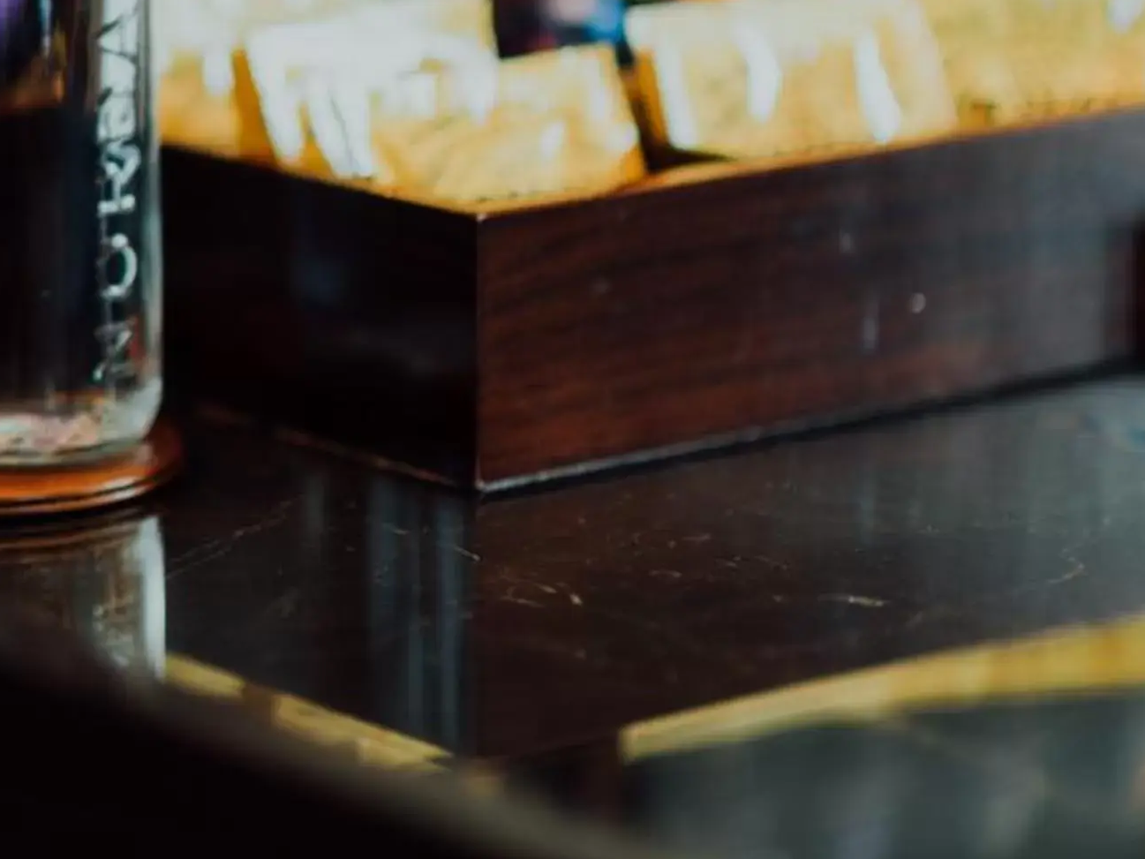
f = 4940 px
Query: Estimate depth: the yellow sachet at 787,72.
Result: Around 119.7 centimeters.
